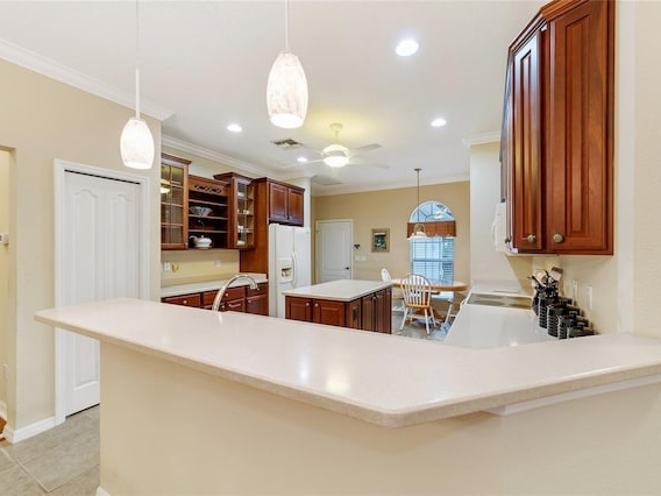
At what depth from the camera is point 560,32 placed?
1.06 metres

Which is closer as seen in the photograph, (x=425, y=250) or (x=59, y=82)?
(x=59, y=82)

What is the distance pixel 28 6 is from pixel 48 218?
1.38 m

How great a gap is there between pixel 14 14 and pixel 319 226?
19.0 feet

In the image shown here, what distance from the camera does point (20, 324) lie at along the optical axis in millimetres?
2229

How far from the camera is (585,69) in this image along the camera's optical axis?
1.02m

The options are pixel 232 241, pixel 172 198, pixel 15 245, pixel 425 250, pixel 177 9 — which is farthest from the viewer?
pixel 425 250

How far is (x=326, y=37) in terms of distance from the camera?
1.95 meters

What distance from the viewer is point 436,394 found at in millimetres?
560

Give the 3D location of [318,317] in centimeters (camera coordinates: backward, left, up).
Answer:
(-315, 12, -75)

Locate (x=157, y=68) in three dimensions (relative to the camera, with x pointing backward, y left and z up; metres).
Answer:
(-2.34, 1.35, 1.42)

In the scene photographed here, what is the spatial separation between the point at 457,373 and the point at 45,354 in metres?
3.09

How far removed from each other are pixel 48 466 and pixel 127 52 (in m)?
2.85

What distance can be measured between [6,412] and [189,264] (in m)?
2.13

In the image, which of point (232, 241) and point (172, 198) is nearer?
point (172, 198)

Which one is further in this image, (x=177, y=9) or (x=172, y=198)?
(x=172, y=198)

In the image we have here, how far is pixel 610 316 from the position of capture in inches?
42.3

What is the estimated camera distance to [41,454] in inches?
80.5

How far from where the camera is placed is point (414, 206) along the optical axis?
20.4ft

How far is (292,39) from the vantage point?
1.98m

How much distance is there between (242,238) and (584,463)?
4536 mm

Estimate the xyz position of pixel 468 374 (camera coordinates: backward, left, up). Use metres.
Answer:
(-0.64, -0.31, -0.28)

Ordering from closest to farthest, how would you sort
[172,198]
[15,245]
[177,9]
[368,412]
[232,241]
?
[368,412] < [177,9] < [15,245] < [172,198] < [232,241]
